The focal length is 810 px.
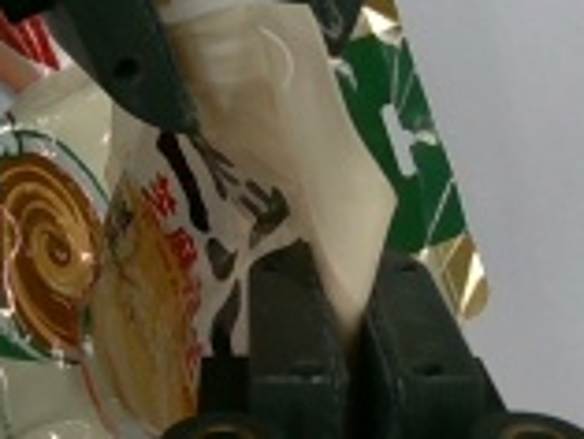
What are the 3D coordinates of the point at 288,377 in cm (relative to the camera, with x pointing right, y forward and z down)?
(0.0, 7.3, 1.4)

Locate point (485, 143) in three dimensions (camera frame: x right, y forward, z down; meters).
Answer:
(0.072, 0.307, -0.028)

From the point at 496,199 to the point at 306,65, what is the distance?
23.2 cm

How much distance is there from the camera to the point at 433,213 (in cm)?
26.7

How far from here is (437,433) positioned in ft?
0.237

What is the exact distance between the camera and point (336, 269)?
0.091 m

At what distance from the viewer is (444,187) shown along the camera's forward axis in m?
0.267

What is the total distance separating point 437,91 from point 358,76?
53mm

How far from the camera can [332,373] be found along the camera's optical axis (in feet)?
0.243

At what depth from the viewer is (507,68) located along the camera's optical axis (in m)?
0.319

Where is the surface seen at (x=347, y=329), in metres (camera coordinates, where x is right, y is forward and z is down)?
(0.006, 0.089, 0.012)

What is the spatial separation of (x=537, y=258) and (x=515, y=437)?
24.1 cm

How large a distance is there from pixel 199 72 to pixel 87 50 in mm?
12

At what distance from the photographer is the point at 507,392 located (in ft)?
0.921

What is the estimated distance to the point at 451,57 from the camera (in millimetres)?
315

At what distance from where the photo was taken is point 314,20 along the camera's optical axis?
86 mm
